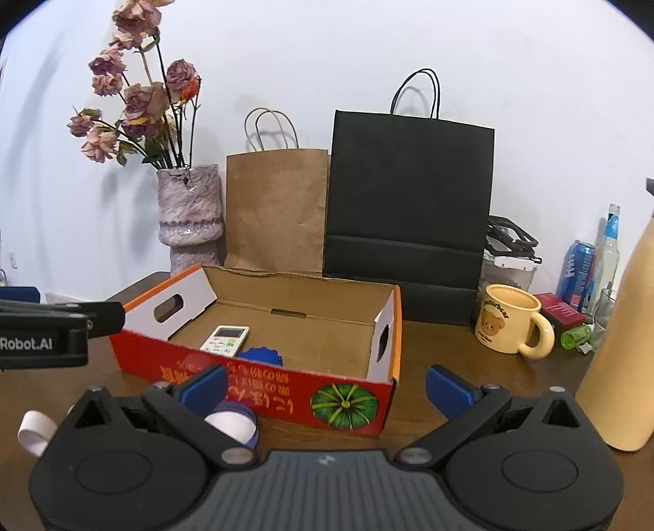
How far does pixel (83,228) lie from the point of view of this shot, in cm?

69.8 cm or so.

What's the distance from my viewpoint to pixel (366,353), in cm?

Close to 39.4 cm.

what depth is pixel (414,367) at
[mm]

About 368 mm from the camera.

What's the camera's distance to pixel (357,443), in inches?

10.0 in or so.

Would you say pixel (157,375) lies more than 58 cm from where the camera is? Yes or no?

No

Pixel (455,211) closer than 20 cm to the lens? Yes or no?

No

